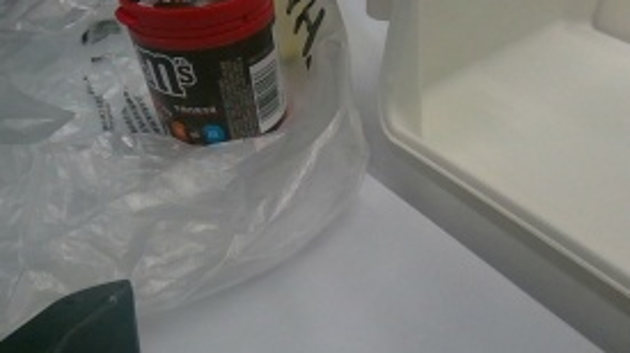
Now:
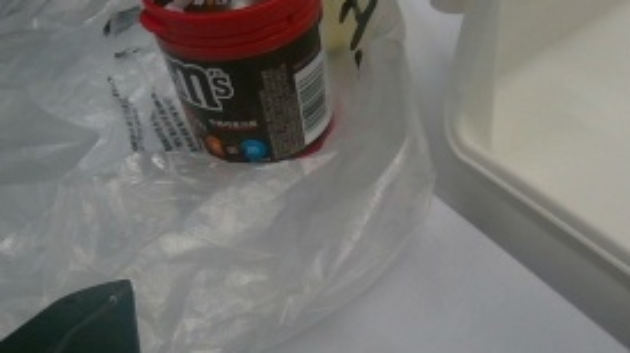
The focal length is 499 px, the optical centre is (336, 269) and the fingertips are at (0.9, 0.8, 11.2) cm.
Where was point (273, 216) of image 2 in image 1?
[227, 183]
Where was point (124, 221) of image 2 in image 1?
[95, 184]
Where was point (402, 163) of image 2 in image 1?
[334, 131]
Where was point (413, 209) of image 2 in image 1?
[348, 178]
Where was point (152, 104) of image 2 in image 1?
[124, 101]
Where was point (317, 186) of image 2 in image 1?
[266, 159]
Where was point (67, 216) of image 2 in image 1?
[43, 178]
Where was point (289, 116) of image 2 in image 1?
[245, 104]
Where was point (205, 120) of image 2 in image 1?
[170, 106]
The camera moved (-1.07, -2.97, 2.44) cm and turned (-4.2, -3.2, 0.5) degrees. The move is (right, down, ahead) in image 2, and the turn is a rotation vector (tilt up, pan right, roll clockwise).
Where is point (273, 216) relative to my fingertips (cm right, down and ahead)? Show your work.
In image 1: (227, 183)
Lens distortion: small
Corrected for the turn = (227, 183) rotated by (4.2, 3.2, -0.5) degrees = (254, 147)
Disparity in y = 147 - 216 = -69 px
Pixels from centre = 147 - 269 = -122 px
Depth = (focal length * move down - pixels from centre * move ahead) / disparity = (499 * (-2.97) - (-122) * 2.44) / (-69) = (-1482.03 - (-297.68)) / (-69) = -1184.35 / (-69) = 17.2 cm
Right of the camera = (x - centre x) * depth / focal length = (273 - 336) * 17.2 / 499 = -2.2 cm
Down from the camera = (y - centre y) * depth / focal length = (216 - 269) * 17.2 / 499 = -1.8 cm
Offset = (right, down, depth) - fingertips = (-2.2, -1.8, 17.2) - (0.9, 0.8, 11.2) = (-3.1, -2.6, 6.0) cm
Is that point where the fingertips would close? no
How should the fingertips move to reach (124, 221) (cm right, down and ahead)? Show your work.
In image 1: (95, 184)
Lens distortion: small
Corrected for the turn = (95, 184) rotated by (4.2, 3.2, -0.5) degrees = (124, 150)
Disparity in y = 150 - 221 = -71 px
Pixels from centre = 150 - 269 = -119 px
Depth = (focal length * move down - pixels from centre * move ahead) / disparity = (499 * (-2.97) - (-119) * 2.44) / (-71) = (-1482.03 - (-290.36)) / (-71) = -1191.67 / (-71) = 16.8 cm
Right of the camera = (x - centre x) * depth / focal length = (124 - 336) * 16.8 / 499 = -7.1 cm
Down from the camera = (y - centre y) * depth / focal length = (221 - 269) * 16.8 / 499 = -1.6 cm
Offset = (right, down, depth) - fingertips = (-7.1, -1.6, 16.8) - (0.9, 0.8, 11.2) = (-8.0, -2.4, 5.6) cm
Is that point where the fingertips would close? no
